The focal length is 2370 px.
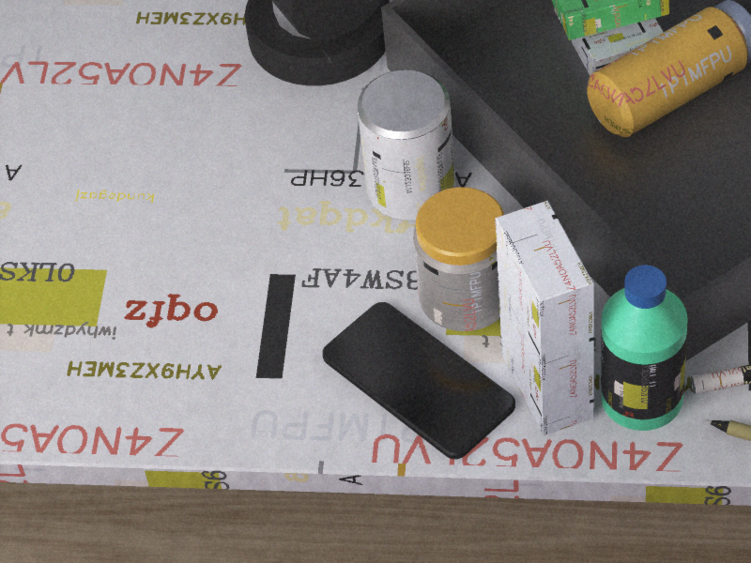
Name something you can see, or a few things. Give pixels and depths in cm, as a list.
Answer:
- box (545, 316): 169.7 cm
- battery (721, 379): 182.0 cm

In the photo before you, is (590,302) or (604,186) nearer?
(590,302)

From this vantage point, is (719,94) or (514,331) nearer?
(514,331)

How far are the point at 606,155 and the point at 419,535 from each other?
2.626 ft

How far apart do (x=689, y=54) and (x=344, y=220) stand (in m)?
0.316

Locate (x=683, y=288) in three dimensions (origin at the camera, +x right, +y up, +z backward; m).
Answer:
(0.245, -0.006, -1.888)

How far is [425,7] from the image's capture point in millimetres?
2028

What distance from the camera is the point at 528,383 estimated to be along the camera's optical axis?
5.916 ft

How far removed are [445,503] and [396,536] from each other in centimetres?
6.9

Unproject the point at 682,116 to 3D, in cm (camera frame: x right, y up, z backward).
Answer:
(25.8, 13.9, -199.8)

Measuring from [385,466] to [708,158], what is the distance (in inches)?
15.60

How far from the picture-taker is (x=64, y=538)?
269.4 centimetres

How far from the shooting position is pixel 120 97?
2.063m

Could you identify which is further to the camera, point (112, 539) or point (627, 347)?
point (112, 539)

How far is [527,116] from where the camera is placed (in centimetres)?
201.1

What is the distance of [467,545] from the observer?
2.650 meters

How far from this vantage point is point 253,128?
6.658 feet

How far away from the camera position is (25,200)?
6.556 feet
